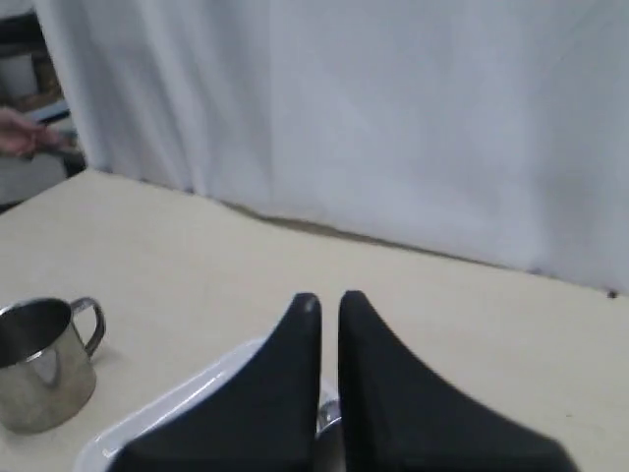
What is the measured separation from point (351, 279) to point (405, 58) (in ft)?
0.82

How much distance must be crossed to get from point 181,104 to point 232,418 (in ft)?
2.20

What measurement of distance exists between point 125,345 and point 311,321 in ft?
1.52

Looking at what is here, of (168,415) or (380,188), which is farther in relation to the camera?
(380,188)

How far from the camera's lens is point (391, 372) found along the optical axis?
0.08 meters

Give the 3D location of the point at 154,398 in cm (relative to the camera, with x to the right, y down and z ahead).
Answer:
(-14.4, 16.5, 44.3)

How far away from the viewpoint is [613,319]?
488 millimetres

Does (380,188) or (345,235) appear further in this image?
(345,235)

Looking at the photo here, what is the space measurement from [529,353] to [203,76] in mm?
500

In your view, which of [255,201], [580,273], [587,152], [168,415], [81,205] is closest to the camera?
[168,415]

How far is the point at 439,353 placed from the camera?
46.3cm

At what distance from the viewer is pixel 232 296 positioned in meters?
0.56

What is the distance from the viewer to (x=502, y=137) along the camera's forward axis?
489 millimetres

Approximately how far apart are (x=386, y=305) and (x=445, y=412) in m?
0.47

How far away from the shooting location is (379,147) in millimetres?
553

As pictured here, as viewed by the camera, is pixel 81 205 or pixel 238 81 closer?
pixel 238 81

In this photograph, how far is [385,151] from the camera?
0.55 metres

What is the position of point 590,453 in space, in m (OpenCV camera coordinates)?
(0.208, 0.179, 0.368)

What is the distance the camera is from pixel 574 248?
1.686 ft

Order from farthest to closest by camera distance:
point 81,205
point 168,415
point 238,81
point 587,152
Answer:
1. point 81,205
2. point 238,81
3. point 587,152
4. point 168,415

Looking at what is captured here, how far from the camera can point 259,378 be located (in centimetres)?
7.6

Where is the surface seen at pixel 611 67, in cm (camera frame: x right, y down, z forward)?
(25.4, -12.8, 41.8)

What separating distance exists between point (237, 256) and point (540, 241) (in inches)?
14.03
